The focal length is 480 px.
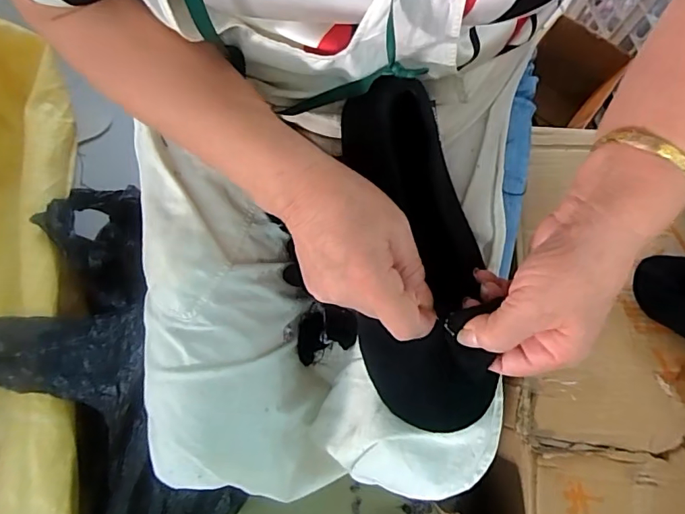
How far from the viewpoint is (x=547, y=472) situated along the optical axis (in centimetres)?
50.0

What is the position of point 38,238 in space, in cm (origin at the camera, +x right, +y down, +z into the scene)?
(-35.7, -2.2, 56.3)

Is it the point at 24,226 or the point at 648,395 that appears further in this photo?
the point at 24,226

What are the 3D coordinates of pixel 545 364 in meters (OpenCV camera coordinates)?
(0.122, 0.065, 0.290)

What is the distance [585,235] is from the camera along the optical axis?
0.265m

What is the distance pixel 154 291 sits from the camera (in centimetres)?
37.9

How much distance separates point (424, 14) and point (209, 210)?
220mm

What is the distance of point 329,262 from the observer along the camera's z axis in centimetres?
29.3

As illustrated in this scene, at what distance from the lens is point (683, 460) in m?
0.473

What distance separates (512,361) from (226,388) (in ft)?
0.671

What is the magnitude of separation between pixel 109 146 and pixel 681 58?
2.830 ft

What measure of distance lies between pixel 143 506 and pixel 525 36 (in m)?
0.509

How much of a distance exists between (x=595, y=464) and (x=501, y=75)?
386 millimetres

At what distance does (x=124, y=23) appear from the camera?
0.296 metres

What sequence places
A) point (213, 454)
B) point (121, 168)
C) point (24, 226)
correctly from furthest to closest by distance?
point (121, 168) → point (24, 226) → point (213, 454)

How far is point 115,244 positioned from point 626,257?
21.96 inches

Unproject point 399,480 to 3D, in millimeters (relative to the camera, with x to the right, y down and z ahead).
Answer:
(43, 167, 358)

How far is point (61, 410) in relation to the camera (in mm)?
515

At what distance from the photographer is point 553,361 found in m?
0.286

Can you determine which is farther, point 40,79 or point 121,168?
point 121,168

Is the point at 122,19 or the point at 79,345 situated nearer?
the point at 122,19

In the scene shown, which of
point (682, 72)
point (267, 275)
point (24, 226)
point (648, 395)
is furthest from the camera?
point (24, 226)

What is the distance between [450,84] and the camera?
1.169ft
